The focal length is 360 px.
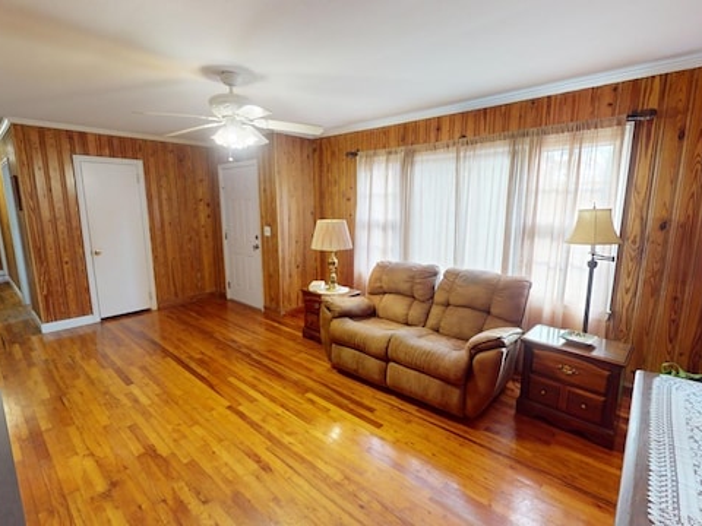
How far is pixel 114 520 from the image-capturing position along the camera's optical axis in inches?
66.1

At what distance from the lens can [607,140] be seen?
8.10ft

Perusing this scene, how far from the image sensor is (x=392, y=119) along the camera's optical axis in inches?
144

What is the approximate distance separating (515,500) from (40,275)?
4917mm

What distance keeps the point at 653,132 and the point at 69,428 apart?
426 cm

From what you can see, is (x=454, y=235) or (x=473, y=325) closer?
(x=473, y=325)

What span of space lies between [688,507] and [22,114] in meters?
5.17

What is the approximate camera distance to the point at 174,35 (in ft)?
6.09

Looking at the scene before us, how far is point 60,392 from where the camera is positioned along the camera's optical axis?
9.15ft

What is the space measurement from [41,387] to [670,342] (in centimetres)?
465

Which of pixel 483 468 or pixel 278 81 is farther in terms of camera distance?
pixel 278 81

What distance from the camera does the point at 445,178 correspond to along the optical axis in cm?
335

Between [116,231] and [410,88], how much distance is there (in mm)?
3903

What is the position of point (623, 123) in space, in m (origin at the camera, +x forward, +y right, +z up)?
(2.42, 1.85, 0.94)

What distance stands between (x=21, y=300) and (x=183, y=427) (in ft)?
16.1

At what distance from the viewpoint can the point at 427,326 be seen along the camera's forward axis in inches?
119

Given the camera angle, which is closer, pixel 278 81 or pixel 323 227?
pixel 278 81

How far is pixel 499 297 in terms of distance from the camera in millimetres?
2714

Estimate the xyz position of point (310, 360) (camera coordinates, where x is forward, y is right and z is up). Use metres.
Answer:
(3.32, -0.37, -0.90)

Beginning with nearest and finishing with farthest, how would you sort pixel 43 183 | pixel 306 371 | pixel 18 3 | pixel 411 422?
1. pixel 18 3
2. pixel 411 422
3. pixel 306 371
4. pixel 43 183

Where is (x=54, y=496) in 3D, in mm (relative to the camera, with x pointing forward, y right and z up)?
(1819, -1483, -1171)

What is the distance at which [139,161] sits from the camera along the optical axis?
455 cm

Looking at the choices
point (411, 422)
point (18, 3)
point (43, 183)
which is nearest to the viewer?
point (18, 3)
